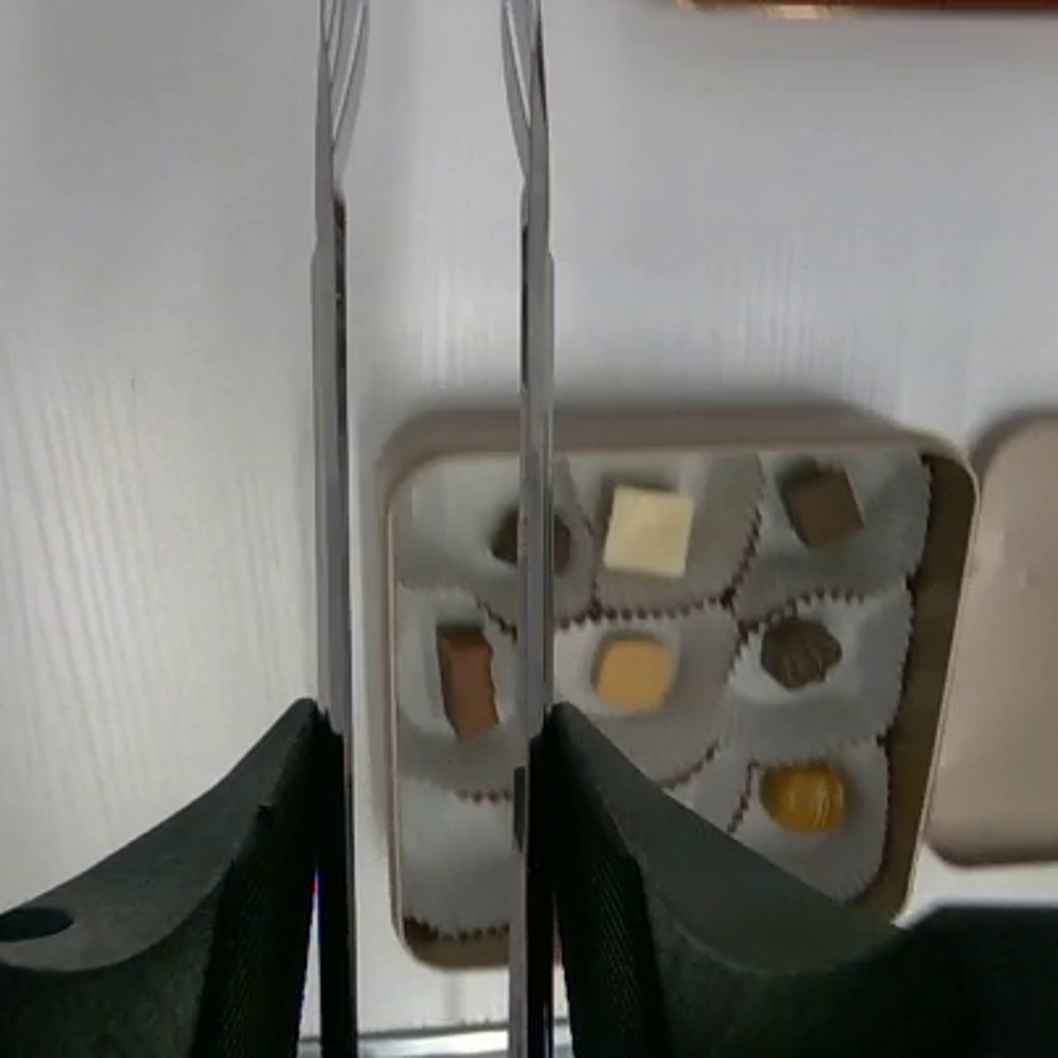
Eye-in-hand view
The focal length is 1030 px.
> Splitting the picture with one vertical line so the brown chocolate at (x=463, y=649) and the tan round chocolate at (x=802, y=794) land on different sides, which side gets the tan round chocolate at (x=802, y=794): right or left?
[a] left [b] right
[b] right
> Seen from in front of a backlit sign showing this photo, does the tan round chocolate at (x=802, y=794) appear to the left or right of the brown chocolate at (x=463, y=649)?
[a] right [b] left
[a] right
